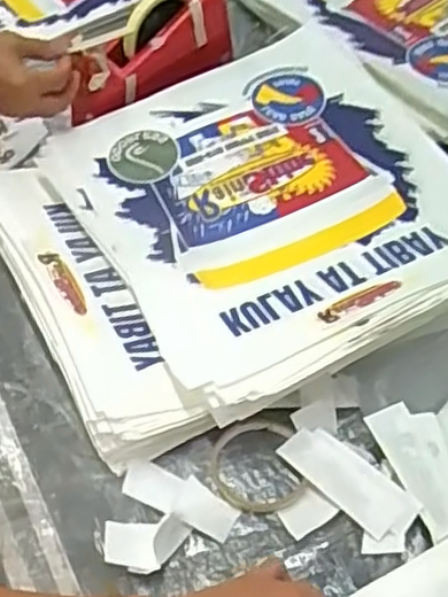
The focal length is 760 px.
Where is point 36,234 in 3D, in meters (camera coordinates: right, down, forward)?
(-0.181, -0.061, 0.739)

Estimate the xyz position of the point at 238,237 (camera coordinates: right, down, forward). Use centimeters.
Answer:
(1.2, -5.6, 74.1)

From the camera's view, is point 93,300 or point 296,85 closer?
point 93,300

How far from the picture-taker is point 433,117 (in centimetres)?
83.3

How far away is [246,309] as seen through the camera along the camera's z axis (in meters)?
0.687

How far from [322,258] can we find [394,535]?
10.22 inches

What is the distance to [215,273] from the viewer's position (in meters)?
0.713

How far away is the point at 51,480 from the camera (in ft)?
2.043

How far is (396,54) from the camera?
902 mm

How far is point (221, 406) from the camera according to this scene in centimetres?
62.3

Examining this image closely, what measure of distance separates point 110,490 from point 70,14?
0.635 meters

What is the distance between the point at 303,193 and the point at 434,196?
4.80 inches

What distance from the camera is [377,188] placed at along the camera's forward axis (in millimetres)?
775

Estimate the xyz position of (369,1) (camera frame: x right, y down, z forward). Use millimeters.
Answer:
(164, -336, 966)

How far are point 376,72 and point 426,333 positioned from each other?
329 millimetres

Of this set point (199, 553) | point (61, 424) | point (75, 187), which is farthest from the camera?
point (75, 187)

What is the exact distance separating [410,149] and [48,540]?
515 mm

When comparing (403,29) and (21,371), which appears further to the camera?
(403,29)

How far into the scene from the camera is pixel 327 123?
0.833m

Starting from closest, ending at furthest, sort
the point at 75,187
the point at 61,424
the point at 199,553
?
the point at 199,553, the point at 61,424, the point at 75,187

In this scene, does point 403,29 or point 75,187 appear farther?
point 403,29

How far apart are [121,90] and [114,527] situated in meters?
0.481

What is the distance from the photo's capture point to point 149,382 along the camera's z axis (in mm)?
644
